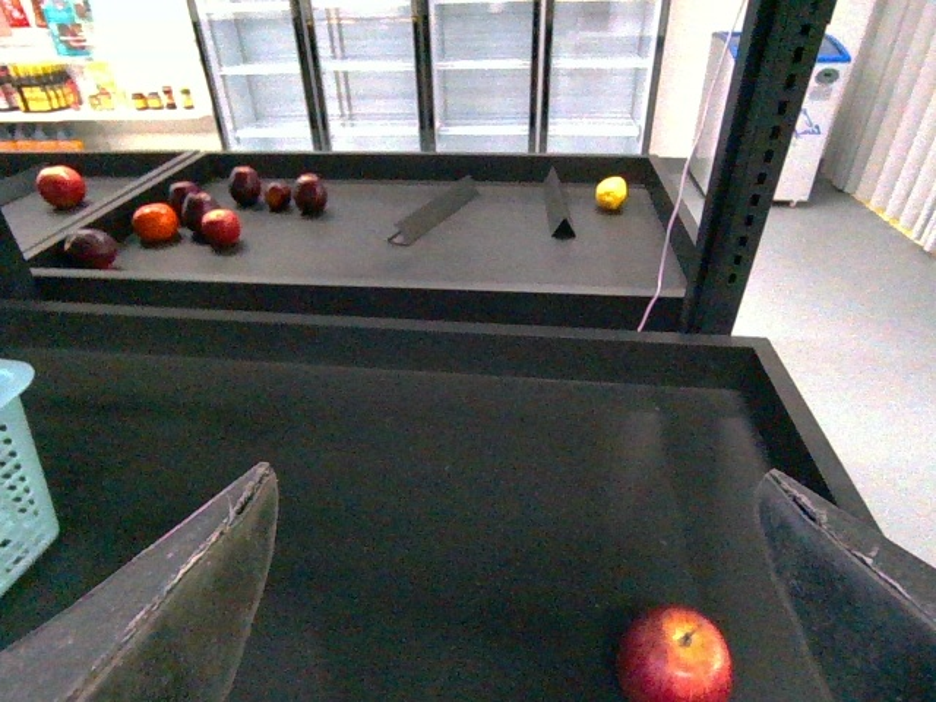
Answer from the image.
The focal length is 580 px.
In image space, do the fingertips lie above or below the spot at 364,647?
above
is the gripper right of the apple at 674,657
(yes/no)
no
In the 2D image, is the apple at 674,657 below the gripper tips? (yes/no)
yes
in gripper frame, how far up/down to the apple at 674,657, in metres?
down by 0.321 m
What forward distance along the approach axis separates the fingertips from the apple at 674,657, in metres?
around 0.174 m
